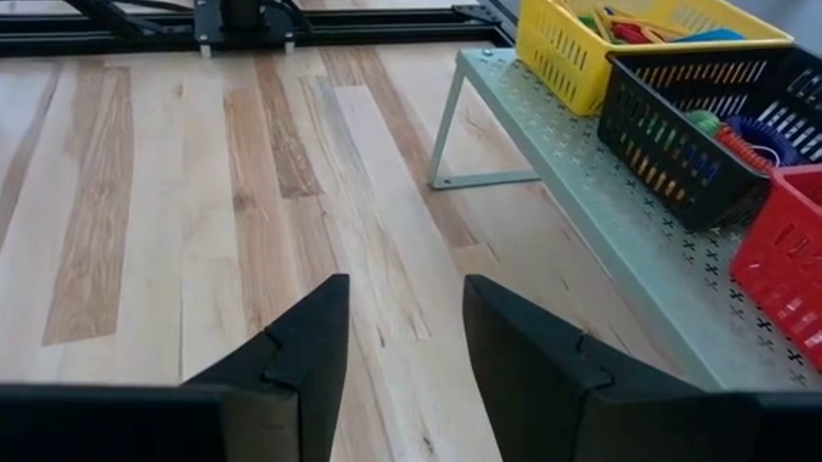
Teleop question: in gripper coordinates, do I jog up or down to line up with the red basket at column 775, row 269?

down

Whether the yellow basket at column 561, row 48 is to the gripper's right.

yes

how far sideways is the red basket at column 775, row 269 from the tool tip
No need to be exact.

17 centimetres right

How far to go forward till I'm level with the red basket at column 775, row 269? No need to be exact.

approx. 9 centimetres

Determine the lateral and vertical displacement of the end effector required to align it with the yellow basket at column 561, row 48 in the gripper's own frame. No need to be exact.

12 centimetres right; 5 centimetres up

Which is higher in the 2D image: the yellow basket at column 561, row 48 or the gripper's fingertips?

the yellow basket at column 561, row 48

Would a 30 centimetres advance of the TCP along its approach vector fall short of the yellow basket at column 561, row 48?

no

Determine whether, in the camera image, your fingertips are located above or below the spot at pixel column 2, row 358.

above

